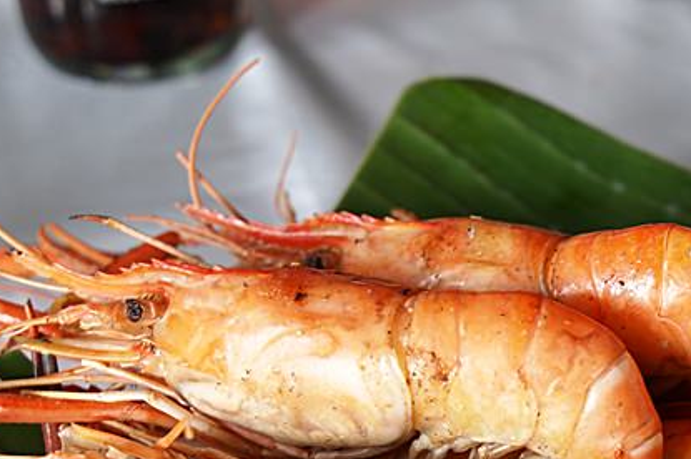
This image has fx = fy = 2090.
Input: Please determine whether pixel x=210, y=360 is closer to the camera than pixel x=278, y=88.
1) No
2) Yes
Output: 2) Yes
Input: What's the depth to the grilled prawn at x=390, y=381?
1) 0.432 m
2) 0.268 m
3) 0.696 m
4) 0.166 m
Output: 1) 0.432 m
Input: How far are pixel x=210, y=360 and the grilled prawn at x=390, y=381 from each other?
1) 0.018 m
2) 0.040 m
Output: 2) 0.040 m
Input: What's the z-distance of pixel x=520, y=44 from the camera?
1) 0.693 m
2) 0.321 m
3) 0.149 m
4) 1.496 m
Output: 1) 0.693 m
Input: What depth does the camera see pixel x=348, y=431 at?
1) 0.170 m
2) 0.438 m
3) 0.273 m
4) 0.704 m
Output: 2) 0.438 m
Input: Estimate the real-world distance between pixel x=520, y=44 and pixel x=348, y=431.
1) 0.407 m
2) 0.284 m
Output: 2) 0.284 m
